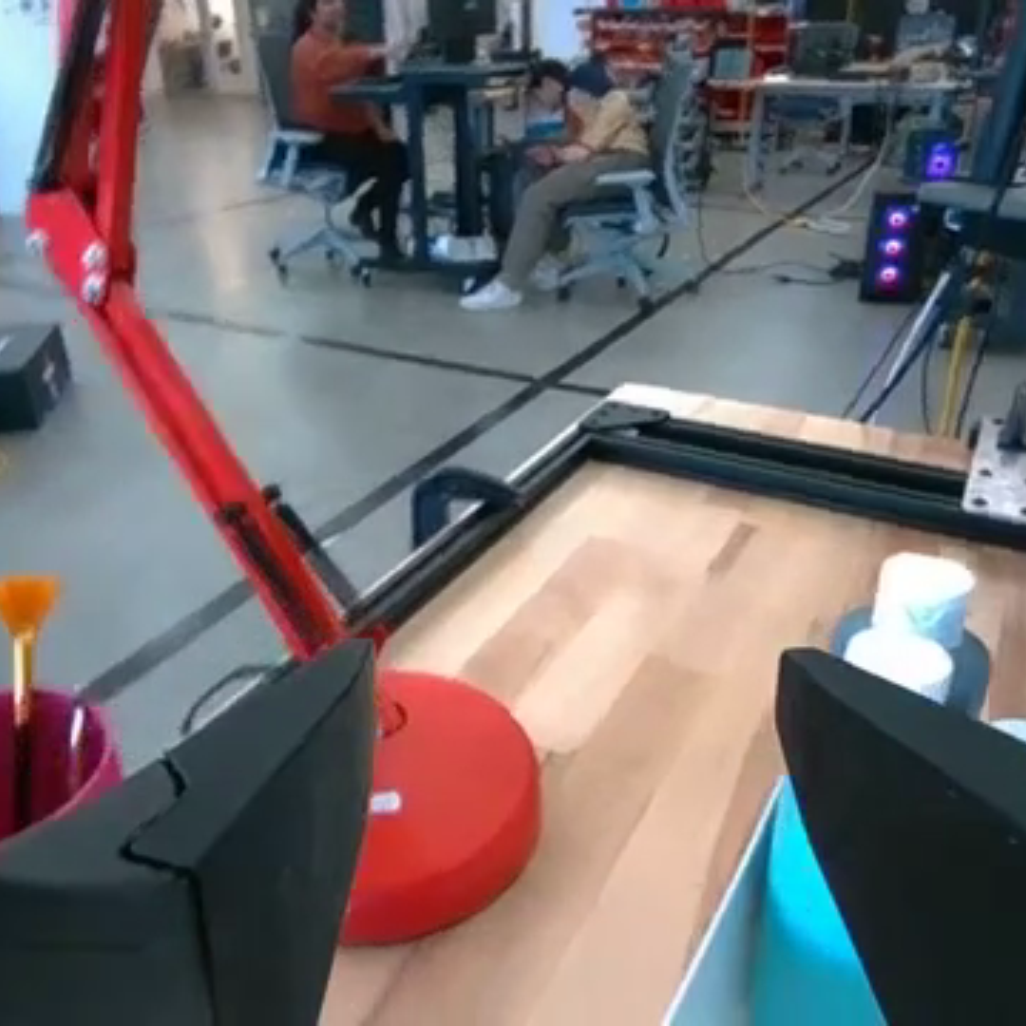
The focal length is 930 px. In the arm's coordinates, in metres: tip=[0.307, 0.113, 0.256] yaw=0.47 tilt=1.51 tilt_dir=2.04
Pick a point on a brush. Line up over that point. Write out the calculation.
Brush: pixel (21, 679)
Going straight down, the gripper lands: below the image
Gap right in the image ≈ -0.163 m
Gap up in the image ≈ 0.160 m
Image right, in the arm's axes = (cos(yaw), sin(yaw)) = (cos(0.47), sin(0.47)) = (0.892, 0.453)
Image up, in the arm's axes = (-sin(yaw), cos(yaw)) = (-0.453, 0.892)
Move = gap right × image right + gap up × image up = -0.163 × (0.892, 0.453) + 0.160 × (-0.453, 0.892) = (-0.218, 0.069) m
New position = tip + move = (0.307, 0.113) + (-0.218, 0.069) = (0.089, 0.182) m
Length of the move = √((-0.218)² + 0.069²) = 0.229 m
Already lined up (within 0.02 m)? 0.229 ≥ 0.02, so no
